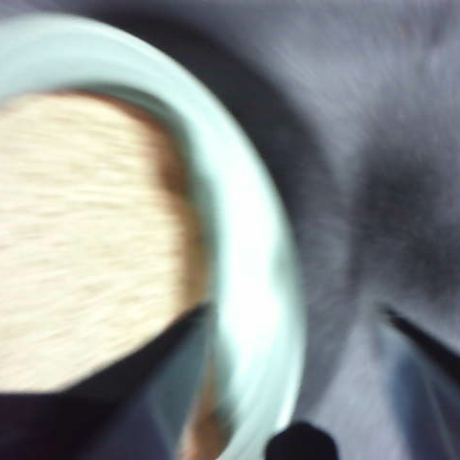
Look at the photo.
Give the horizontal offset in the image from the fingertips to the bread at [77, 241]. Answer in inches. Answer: Best guess: 3.4 inches to the left.
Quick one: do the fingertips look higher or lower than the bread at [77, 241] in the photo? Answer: In the photo, the fingertips appear lower than the bread at [77, 241].
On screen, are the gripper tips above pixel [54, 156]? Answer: No.
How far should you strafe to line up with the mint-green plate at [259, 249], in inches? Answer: Probably 0.5 inches to the left.
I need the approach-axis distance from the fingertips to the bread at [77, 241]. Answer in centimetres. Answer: 4.6 centimetres ahead.
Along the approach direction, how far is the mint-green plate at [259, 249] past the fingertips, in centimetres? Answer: Estimated 3.4 centimetres.
